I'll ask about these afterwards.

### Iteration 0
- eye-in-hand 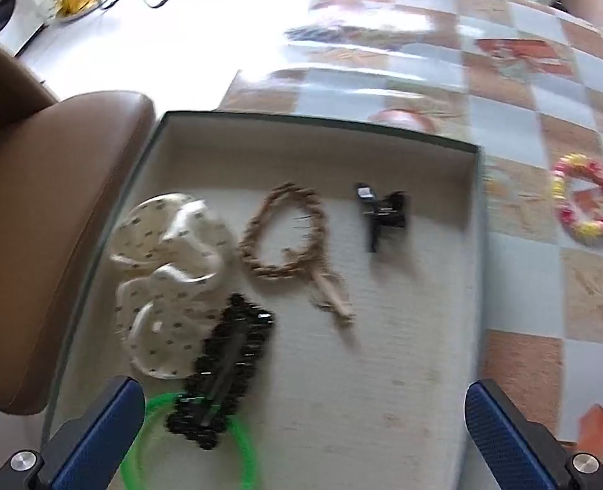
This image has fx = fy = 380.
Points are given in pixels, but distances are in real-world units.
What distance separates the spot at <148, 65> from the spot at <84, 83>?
about 29cm
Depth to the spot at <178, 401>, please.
about 16cm

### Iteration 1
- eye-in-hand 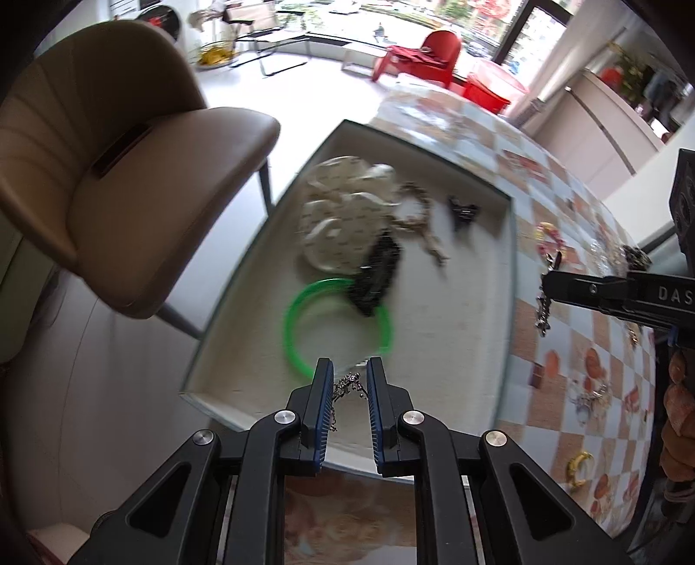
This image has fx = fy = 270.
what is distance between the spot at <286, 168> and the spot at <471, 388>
about 105cm
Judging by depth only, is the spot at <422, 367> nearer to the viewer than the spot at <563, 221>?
yes

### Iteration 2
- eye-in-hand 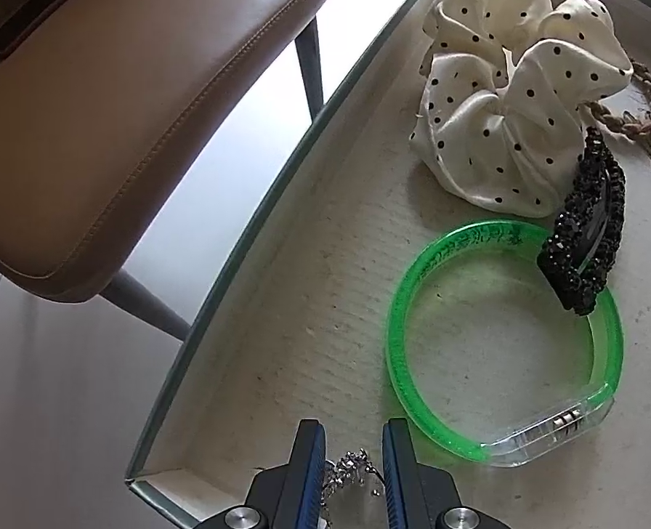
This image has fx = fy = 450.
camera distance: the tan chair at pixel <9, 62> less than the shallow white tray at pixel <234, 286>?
no
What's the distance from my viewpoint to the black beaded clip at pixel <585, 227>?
about 13cm
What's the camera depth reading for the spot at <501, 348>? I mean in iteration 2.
about 13cm
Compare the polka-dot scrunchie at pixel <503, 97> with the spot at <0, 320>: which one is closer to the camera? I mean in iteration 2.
the polka-dot scrunchie at pixel <503, 97>
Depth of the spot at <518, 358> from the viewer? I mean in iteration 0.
about 19cm
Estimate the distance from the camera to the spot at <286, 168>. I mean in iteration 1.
about 99cm
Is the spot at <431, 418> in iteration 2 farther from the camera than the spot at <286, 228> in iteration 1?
no
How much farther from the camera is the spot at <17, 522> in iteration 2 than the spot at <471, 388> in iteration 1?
43cm
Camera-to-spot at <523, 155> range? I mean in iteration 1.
about 36cm
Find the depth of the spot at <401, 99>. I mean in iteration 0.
about 28cm
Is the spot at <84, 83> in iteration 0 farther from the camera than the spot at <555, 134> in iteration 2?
yes
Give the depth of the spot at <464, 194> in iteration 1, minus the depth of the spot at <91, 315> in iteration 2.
-49cm
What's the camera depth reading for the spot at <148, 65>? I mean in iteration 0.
about 124cm
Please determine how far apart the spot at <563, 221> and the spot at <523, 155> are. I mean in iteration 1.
about 14cm
